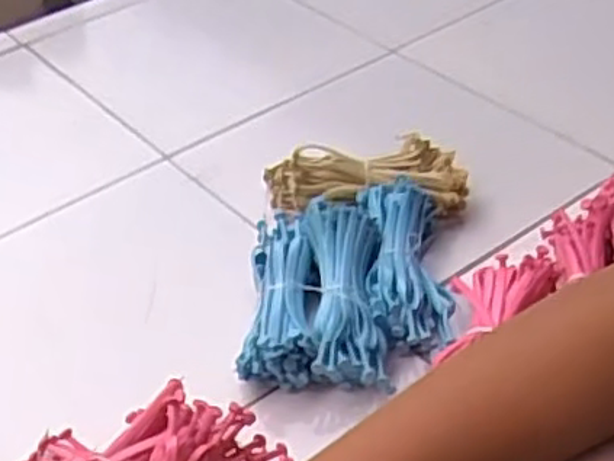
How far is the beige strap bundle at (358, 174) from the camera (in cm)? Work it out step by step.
Opposite edges: (264, 171), (468, 177)
Actual span ≈ 23.7 cm
Apparent span = √((468 - 264)² + (177 - 171)²) = 204 px
Focal length ≈ 890 px
Distance from the camera = focal length · actual span / apparent span = 890 · 23.7 / 204 = 103.4 cm
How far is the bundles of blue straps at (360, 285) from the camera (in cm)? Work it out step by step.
Opposite edges: (247, 333), (455, 333)
Actual span ≈ 21.4 cm
Apparent span = 455 - 247 = 208 px
Distance from the camera = focal length · actual span / apparent span = 890 · 21.4 / 208 = 91.6 cm
